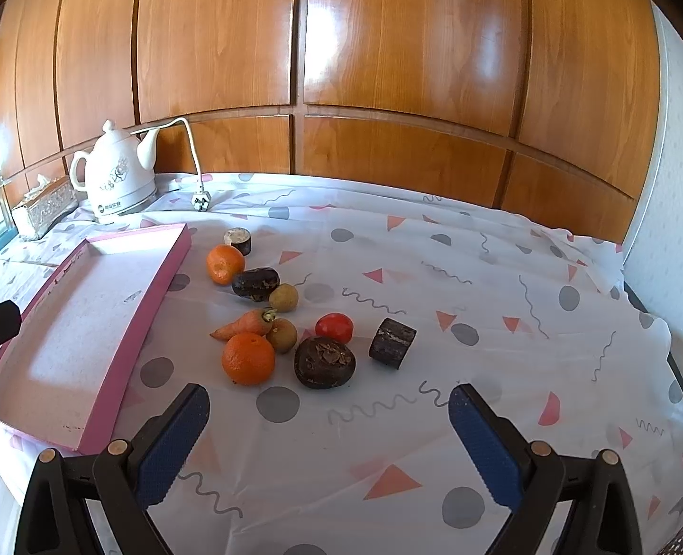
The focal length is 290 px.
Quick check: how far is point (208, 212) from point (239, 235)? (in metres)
0.112m
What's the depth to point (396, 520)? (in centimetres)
12.3cm
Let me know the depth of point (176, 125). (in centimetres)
47.7cm
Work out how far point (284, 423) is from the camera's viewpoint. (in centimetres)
17.5cm
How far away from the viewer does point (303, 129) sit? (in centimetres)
47.8cm
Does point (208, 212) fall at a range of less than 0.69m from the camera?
yes
